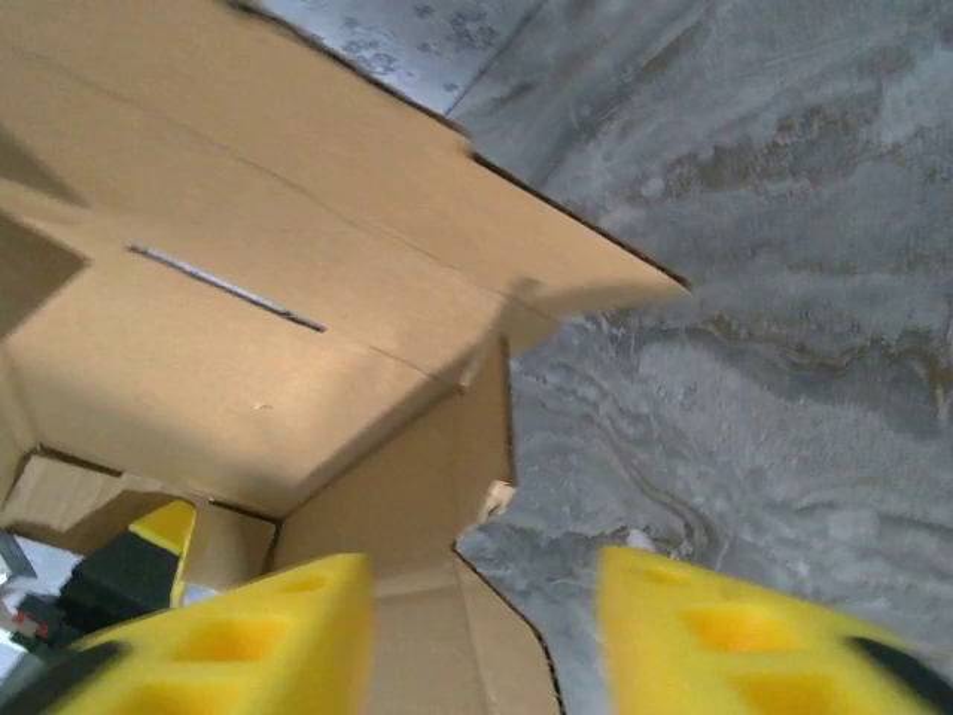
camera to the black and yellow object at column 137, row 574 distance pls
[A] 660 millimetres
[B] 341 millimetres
[B] 341 millimetres
